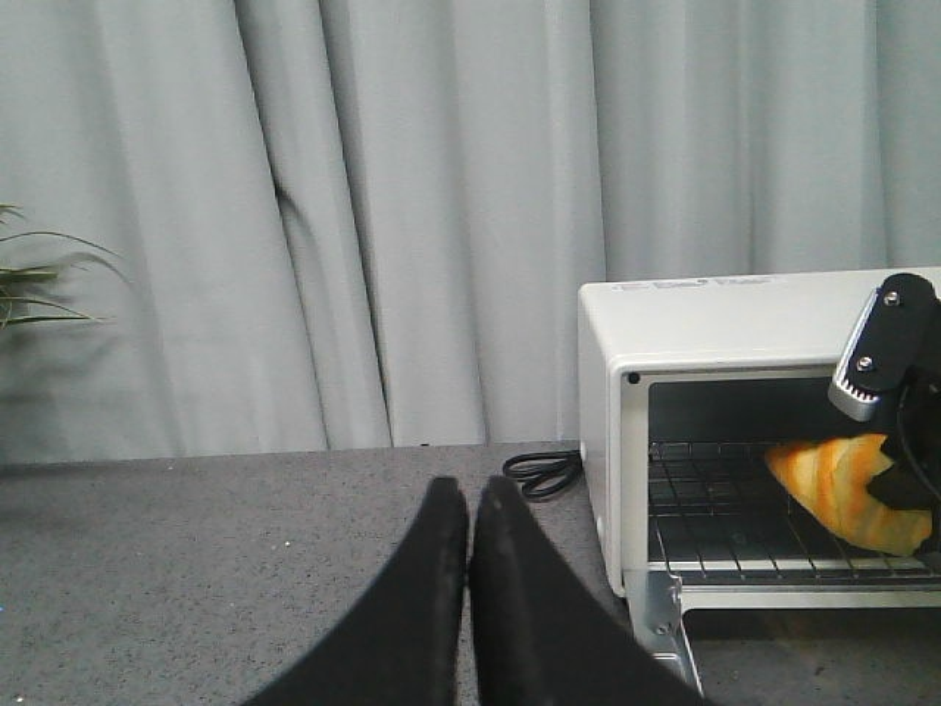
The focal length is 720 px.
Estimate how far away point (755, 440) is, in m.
0.635
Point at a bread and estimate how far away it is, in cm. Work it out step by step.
Location: (828, 474)
Edges: (821, 522), (885, 457)
Size in the image = sqrt((885 - 821)**2 + (522 - 457)**2) = 91 px
True size ~ 6.1 cm
Depth = focal length * true size / size in the image = 720 * 6.1 / 91 = 48.3 cm
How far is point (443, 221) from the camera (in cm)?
72.1
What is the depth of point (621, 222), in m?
0.764
